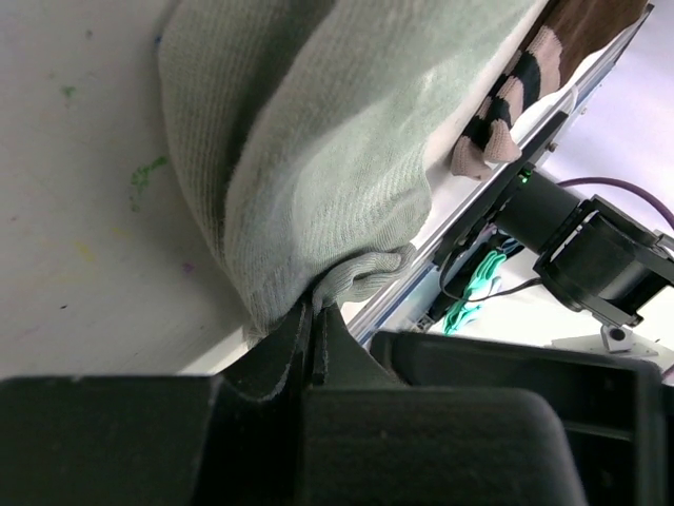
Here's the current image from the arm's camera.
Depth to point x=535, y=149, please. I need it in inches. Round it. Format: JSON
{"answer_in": 15}
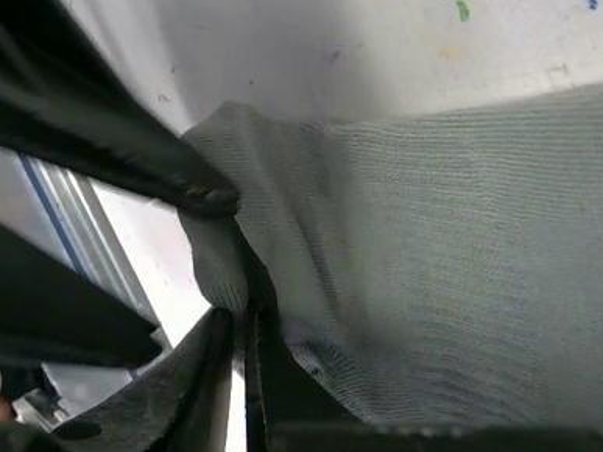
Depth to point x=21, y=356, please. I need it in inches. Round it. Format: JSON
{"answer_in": 4}
